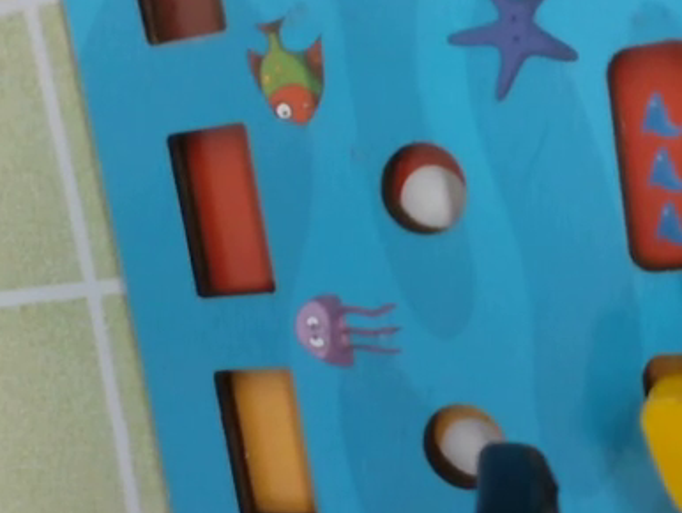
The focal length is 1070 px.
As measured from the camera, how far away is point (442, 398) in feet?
0.505

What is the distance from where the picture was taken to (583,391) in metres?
0.144

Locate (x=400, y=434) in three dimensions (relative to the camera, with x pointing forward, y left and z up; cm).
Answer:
(15.8, -0.9, -2.6)

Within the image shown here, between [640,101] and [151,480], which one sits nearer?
[640,101]

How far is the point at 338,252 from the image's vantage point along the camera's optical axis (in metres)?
0.157

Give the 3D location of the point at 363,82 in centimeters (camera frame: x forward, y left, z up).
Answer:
(15.1, -0.3, 2.4)

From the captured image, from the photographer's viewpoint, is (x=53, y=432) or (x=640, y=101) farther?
(x=53, y=432)

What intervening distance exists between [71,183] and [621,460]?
0.100 meters

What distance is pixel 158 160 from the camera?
0.170m

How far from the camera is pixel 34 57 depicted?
18.3 cm

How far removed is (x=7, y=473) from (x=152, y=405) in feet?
0.137

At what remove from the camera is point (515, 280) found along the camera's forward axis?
145 mm

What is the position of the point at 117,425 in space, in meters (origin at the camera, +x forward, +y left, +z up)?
(0.189, 0.039, -0.029)

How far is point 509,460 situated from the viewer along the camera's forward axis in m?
0.109

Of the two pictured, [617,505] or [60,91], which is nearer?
[617,505]

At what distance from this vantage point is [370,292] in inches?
6.15

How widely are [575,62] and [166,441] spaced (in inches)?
3.63

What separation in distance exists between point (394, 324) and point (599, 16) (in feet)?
0.169

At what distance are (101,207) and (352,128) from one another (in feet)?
0.166

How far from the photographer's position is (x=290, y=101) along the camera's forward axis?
157mm
